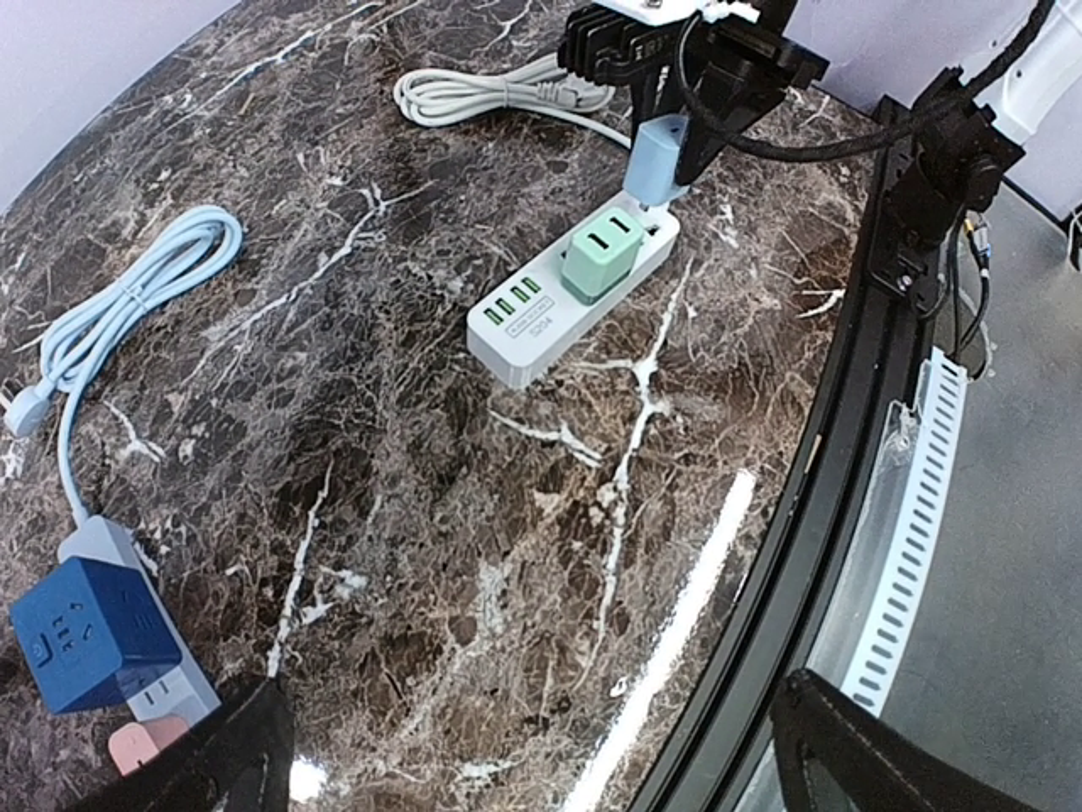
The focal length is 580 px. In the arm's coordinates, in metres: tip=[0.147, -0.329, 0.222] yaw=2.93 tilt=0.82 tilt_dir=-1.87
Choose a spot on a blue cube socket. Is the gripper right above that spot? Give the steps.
Blue cube socket: at (92, 633)
Where the gripper would land: (500, 665)
Gap right in the image: about -0.188 m
Gap up in the image: about -0.001 m
Image right, in the arm's axes = (cos(yaw), sin(yaw)) = (cos(2.93), sin(2.93)) = (-0.978, 0.210)
Image up, in the arm's axes = (-sin(yaw), cos(yaw)) = (-0.210, -0.978)
Move = gap right * image right + gap up * image up = -0.188 * (-0.978, 0.210) + (-0.001) * (-0.210, -0.978) = (0.184, -0.039) m
New position = tip + move = (0.147, -0.329) + (0.184, -0.039) = (0.331, -0.368) m
Distance to move = sqrt(0.184^2 + (-0.039)^2) = 0.188 m
Lined up (within 0.02 m)? 0.188 >= 0.02, so no
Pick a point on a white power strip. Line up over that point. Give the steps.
White power strip: at (528, 322)
Where the gripper would land: (500, 665)
Gap right in the image: about 0.014 m
Gap up in the image: about 0.187 m
Image right, in the arm's axes = (cos(yaw), sin(yaw)) = (cos(2.93), sin(2.93)) = (-0.978, 0.210)
Image up, in the arm's axes = (-sin(yaw), cos(yaw)) = (-0.210, -0.978)
Move = gap right * image right + gap up * image up = 0.014 * (-0.978, 0.210) + 0.187 * (-0.210, -0.978) = (-0.053, -0.180) m
New position = tip + move = (0.147, -0.329) + (-0.053, -0.180) = (0.094, -0.509) m
Distance to move = sqrt((-0.053)^2 + (-0.180)^2) = 0.188 m
Already lined up (within 0.02 m)? 0.188 >= 0.02, so no
